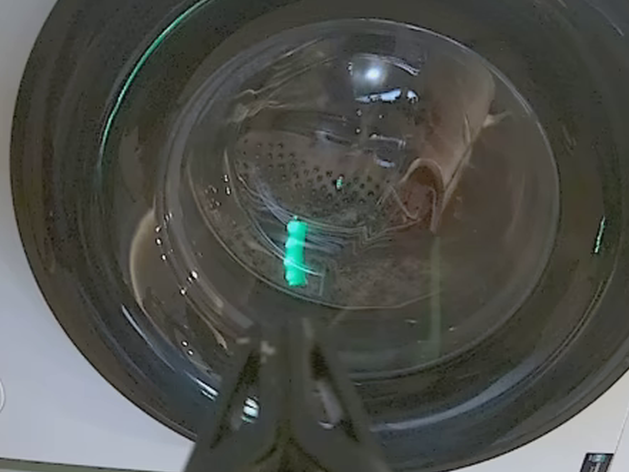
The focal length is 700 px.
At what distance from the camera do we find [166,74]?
1.529 ft

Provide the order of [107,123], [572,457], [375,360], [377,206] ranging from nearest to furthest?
1. [107,123]
2. [377,206]
3. [375,360]
4. [572,457]

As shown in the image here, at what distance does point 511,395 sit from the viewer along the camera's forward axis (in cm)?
57.1

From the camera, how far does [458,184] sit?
0.52 meters

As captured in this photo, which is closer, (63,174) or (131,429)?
(63,174)

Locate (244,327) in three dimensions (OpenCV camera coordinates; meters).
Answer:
(-0.059, 0.076, 0.580)

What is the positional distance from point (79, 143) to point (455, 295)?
309mm

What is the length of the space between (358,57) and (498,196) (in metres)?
0.15

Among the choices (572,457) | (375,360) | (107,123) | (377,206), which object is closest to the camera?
(107,123)

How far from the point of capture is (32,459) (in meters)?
0.71

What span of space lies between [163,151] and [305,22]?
13.9cm

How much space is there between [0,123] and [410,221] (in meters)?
0.31

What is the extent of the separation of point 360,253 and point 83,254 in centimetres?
21.3

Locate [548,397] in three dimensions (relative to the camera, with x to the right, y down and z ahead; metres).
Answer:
(0.188, 0.130, 0.565)

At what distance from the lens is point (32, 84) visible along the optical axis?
1.493ft

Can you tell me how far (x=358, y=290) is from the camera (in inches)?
22.67

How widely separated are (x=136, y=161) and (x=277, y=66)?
12.2cm

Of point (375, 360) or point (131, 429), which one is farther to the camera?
point (131, 429)

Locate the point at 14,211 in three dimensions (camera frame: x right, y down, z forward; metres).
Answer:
(-0.219, -0.018, 0.506)

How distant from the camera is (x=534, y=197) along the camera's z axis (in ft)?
1.68

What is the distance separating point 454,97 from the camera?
1.572 feet

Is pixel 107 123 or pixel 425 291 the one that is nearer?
pixel 107 123

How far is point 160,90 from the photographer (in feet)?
1.55
